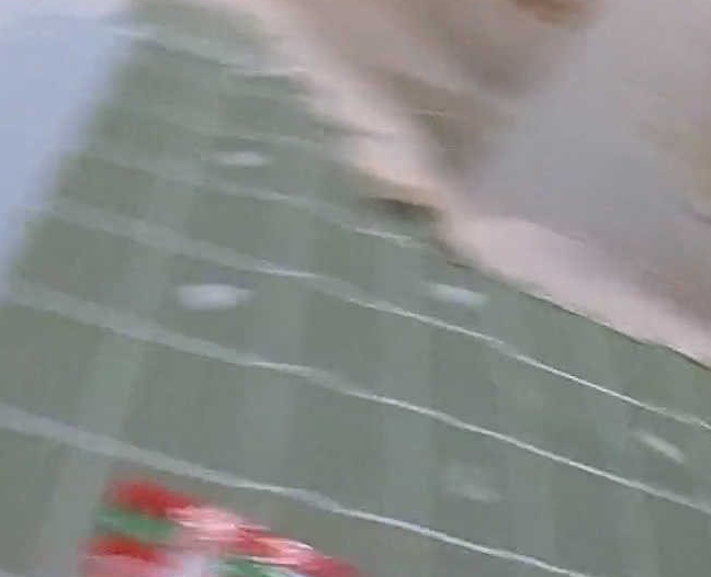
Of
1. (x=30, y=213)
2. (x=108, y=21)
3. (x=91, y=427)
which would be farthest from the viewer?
(x=108, y=21)

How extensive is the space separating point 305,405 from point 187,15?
0.30 metres

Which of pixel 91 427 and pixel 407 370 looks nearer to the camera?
pixel 91 427

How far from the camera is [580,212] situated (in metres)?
0.39

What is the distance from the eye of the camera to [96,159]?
1.032ft

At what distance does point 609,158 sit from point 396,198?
4.30 inches

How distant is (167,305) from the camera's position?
26.5 cm

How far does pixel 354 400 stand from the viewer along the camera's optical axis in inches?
10.44

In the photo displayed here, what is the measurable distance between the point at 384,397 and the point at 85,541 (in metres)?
0.12

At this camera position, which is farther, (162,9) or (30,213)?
(162,9)

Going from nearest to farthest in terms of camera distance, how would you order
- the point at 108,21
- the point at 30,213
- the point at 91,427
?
the point at 91,427 → the point at 30,213 → the point at 108,21

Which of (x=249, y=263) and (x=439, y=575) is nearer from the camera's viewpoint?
(x=439, y=575)

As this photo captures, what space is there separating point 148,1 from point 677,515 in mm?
391

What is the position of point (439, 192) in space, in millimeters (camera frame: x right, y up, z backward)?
(40, 45, -383)

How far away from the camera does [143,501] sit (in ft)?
0.67

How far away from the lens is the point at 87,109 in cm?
34.2

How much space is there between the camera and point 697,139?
0.39 metres

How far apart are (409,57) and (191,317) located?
32.0 centimetres

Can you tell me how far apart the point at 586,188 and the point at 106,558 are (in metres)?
0.29

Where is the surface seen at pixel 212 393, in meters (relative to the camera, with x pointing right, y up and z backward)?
(-0.043, -0.031, -0.243)

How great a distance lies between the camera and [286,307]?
28.7cm

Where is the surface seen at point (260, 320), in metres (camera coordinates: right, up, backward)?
(-0.032, -0.011, -0.277)

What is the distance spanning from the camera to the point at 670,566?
0.27 m
